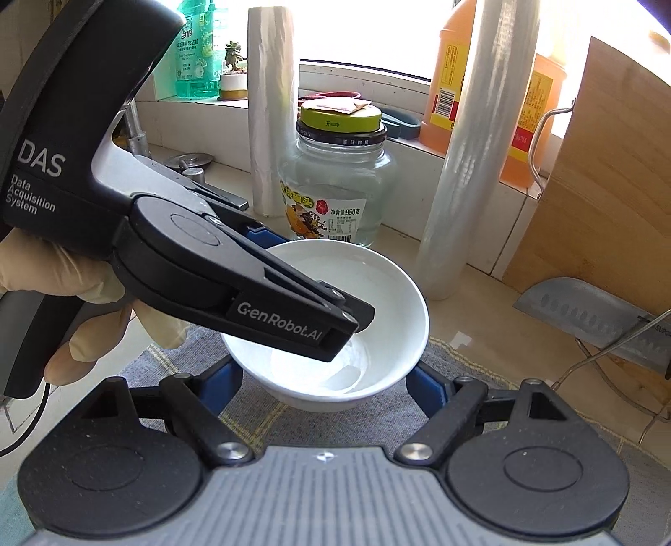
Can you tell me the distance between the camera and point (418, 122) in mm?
327

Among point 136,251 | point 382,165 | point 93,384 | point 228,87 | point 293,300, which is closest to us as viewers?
point 136,251

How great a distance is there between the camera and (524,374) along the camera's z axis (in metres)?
0.230

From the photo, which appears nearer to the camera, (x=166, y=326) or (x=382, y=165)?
(x=166, y=326)

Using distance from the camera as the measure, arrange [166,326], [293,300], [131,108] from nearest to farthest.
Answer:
[293,300], [166,326], [131,108]

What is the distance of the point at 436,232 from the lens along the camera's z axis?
0.830 feet

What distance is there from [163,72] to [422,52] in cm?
48.0

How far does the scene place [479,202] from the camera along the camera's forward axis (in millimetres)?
216

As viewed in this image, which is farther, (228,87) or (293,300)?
(228,87)

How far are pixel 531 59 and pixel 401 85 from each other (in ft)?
0.862

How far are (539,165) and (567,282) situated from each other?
0.117 metres

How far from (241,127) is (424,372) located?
434 millimetres

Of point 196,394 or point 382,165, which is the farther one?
point 382,165

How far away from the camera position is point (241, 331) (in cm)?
8.5

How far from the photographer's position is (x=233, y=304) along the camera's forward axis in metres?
0.079

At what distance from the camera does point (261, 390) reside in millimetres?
211

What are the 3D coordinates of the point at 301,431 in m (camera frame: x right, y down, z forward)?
(-0.015, 0.097, 0.194)

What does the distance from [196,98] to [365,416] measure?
22.19 inches

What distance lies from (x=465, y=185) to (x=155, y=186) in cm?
20.7

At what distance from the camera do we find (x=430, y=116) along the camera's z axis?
0.916 feet

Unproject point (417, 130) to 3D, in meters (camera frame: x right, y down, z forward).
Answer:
(0.103, -0.173, 0.305)

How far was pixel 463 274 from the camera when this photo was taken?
321 millimetres

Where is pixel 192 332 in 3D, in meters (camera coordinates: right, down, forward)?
(-0.109, 0.037, 0.242)
